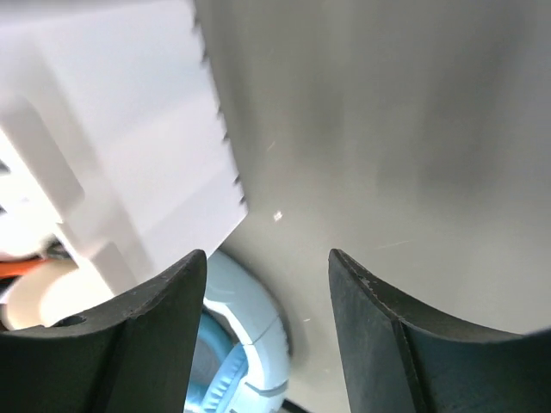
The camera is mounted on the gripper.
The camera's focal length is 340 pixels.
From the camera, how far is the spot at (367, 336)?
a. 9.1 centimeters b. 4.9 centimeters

a

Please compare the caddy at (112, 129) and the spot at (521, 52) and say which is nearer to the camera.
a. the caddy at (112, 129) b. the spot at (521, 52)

b

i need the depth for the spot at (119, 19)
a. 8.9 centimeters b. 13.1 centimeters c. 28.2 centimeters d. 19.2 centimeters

b

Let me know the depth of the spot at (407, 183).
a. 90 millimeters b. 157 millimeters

b

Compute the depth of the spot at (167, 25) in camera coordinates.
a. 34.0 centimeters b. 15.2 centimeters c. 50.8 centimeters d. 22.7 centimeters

b

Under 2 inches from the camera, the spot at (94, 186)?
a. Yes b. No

b

